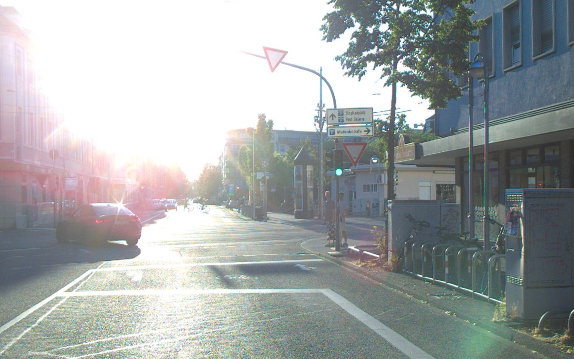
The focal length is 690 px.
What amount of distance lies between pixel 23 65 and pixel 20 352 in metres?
40.1

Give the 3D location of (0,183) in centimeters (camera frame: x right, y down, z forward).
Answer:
(-1662, 24, 4090)

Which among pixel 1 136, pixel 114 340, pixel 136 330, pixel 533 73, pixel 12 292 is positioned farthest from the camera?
pixel 1 136

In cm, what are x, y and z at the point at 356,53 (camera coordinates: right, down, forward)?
(167, -283, 1646)

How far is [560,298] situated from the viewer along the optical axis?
343 inches

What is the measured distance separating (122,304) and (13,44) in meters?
35.1

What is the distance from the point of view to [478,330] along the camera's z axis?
851cm

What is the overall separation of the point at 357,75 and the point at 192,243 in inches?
467

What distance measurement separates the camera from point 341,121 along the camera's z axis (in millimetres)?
22073

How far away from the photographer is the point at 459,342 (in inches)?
306

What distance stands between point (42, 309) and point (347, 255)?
10839 mm

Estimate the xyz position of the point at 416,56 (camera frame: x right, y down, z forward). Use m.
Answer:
(3.05, -2.75, 16.22)

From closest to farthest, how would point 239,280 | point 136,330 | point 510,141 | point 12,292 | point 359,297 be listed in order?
point 136,330 < point 359,297 < point 12,292 < point 239,280 < point 510,141

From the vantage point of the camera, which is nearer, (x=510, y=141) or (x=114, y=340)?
(x=114, y=340)

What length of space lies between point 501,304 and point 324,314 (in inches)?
96.4

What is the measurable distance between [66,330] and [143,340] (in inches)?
51.4

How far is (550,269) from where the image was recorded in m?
8.72

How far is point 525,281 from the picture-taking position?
8724 mm

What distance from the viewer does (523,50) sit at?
19.1m

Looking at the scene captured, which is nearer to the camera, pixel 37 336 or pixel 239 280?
pixel 37 336

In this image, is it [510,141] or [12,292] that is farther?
[510,141]

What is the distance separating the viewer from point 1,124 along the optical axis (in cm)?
4103

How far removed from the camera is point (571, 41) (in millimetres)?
16660
